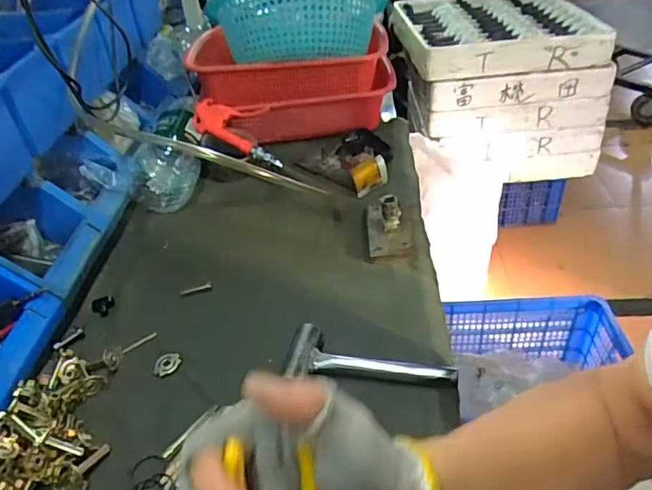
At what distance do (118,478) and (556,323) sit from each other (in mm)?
1133

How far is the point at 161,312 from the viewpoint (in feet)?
2.21

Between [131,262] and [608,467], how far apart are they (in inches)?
25.05

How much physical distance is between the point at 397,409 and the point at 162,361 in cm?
27.1

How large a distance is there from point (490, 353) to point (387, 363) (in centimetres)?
93.4

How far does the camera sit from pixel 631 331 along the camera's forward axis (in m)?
1.56

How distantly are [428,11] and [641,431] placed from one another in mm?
1787

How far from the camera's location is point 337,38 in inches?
34.20

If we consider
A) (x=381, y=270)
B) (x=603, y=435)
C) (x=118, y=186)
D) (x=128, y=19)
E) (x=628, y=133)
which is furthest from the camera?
(x=628, y=133)

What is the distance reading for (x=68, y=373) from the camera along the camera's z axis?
58.7 cm

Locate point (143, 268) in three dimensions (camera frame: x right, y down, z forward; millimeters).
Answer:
(-258, 33, 751)

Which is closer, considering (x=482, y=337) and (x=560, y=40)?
(x=482, y=337)

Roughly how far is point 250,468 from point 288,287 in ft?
1.33

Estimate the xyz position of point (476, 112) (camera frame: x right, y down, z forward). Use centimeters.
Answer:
(44.5, -39.0, 155.9)

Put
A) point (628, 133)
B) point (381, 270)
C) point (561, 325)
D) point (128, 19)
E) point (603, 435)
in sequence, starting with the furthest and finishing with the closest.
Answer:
1. point (628, 133)
2. point (561, 325)
3. point (128, 19)
4. point (381, 270)
5. point (603, 435)

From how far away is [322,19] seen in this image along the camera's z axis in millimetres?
828

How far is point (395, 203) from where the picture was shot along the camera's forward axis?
0.70m

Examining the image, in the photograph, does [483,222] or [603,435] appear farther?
[483,222]

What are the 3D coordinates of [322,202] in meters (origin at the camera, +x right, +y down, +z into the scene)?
(-0.006, -0.064, 0.802)

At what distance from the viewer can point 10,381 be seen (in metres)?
0.56

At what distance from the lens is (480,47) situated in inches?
59.85

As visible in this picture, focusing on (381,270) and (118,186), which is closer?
(381,270)

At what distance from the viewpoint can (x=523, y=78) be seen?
1558mm
